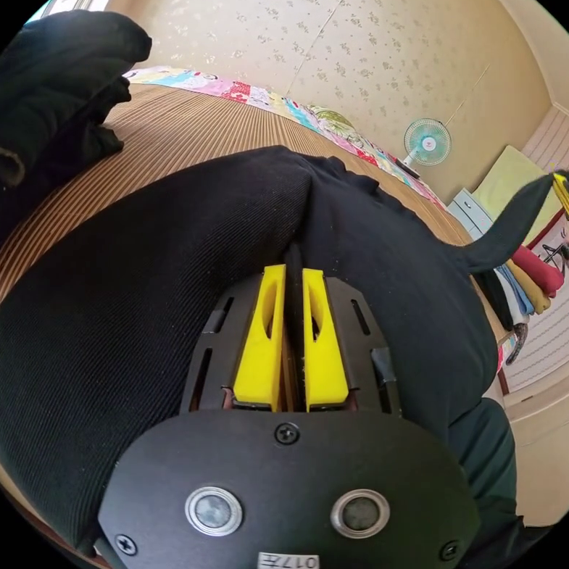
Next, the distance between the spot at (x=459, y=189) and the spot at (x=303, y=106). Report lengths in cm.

222 cm.

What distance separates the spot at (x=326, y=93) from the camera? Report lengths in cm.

118 cm.

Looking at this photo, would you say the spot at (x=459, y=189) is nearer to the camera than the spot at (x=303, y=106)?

No.

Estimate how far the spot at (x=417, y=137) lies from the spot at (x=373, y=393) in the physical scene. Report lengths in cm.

206 cm.

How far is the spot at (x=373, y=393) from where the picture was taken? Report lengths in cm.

6 cm.

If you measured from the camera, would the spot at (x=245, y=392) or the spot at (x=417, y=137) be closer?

The spot at (x=245, y=392).

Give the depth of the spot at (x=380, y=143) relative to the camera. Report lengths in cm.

153 cm.

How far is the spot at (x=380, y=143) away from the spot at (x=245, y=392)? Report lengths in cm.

220 cm.

